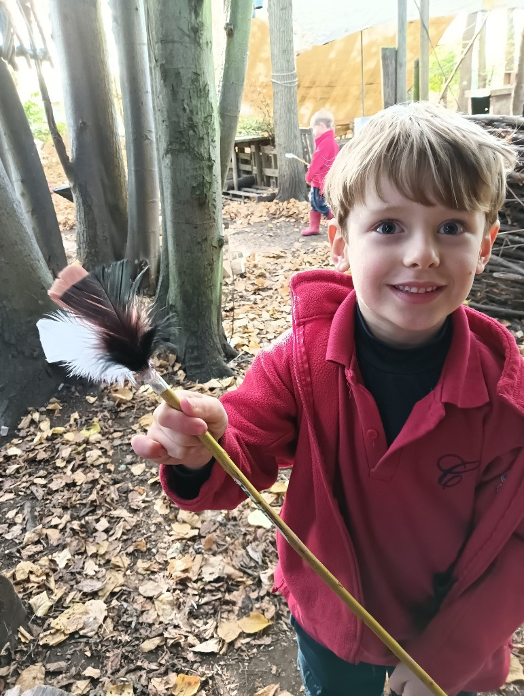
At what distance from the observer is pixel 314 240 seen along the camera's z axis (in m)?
7.47

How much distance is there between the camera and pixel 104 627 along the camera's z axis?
6.93 ft

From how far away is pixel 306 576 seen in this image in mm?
1297

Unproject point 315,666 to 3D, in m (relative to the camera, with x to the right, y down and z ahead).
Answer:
(0.15, 0.90, 1.40)

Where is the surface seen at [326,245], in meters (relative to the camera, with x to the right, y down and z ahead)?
(0.90, -1.43, 6.93)

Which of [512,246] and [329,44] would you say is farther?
[329,44]

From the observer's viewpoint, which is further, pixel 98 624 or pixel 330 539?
pixel 98 624

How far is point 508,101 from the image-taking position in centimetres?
845

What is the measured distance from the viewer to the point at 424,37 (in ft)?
22.2

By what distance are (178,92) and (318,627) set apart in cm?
300

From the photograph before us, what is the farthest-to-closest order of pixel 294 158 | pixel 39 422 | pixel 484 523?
pixel 294 158, pixel 39 422, pixel 484 523

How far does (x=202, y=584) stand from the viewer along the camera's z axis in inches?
90.5

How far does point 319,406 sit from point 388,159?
55 cm

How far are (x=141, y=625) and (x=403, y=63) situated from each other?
704 centimetres

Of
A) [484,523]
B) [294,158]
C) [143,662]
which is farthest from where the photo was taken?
[294,158]

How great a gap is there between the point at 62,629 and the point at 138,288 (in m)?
1.80

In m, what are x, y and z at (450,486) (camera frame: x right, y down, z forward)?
(0.43, 0.31, 1.13)

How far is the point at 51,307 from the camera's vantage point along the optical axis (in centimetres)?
338

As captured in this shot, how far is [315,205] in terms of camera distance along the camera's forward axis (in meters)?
7.52

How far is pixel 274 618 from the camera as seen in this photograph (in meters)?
2.16

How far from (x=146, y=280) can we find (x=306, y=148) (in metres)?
6.78

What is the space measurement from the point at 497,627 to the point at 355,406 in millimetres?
605
